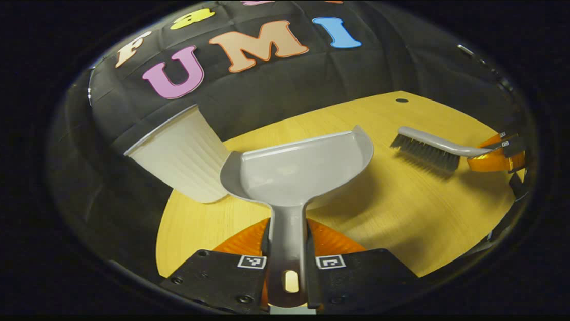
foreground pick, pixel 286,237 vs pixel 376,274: Pixel 376,274
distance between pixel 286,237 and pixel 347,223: 15.6 centimetres
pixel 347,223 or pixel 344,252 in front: Pixel 344,252
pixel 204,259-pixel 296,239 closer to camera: Pixel 204,259
